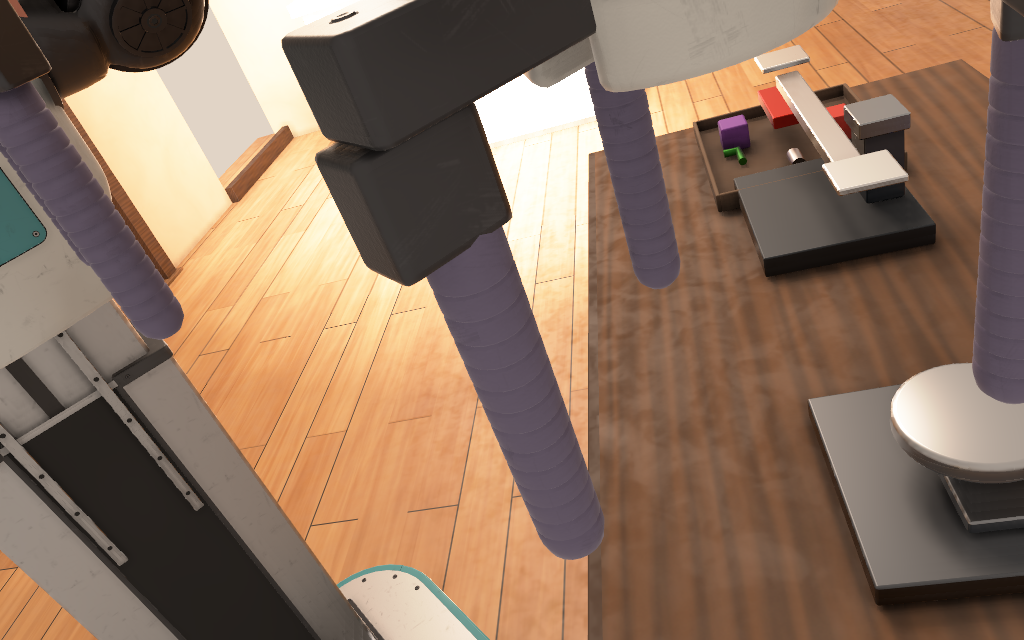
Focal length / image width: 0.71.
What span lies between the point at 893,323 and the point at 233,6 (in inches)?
182.69

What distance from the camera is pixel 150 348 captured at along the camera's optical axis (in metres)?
0.804

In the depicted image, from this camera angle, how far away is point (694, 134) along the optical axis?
1015mm

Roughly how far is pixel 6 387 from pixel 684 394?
0.654m

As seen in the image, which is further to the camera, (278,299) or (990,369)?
(278,299)

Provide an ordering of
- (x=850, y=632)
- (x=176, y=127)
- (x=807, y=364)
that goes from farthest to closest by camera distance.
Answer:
(x=176, y=127)
(x=807, y=364)
(x=850, y=632)

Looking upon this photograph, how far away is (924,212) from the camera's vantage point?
671 millimetres

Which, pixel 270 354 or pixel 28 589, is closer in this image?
pixel 28 589

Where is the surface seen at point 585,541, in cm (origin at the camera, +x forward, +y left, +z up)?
(17.4, -1.8, -5.3)

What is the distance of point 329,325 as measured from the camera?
2.591 meters

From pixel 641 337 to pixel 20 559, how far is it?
2.255 ft

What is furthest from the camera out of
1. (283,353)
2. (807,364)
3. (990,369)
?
(283,353)

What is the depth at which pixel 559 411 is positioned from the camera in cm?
15.7

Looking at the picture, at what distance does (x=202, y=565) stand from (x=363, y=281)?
195.1 centimetres

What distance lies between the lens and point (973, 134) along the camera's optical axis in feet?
2.611

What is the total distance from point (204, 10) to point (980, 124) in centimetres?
79.8

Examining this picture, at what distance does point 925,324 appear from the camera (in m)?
0.588

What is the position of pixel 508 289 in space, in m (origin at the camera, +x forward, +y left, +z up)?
(0.137, 0.001, 0.006)

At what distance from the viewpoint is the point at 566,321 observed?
2.168 metres

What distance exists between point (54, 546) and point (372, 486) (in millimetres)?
1077

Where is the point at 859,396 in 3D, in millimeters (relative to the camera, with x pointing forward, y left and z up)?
(525, -250, -55)

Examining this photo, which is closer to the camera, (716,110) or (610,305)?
(610,305)

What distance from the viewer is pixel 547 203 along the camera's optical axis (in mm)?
2856
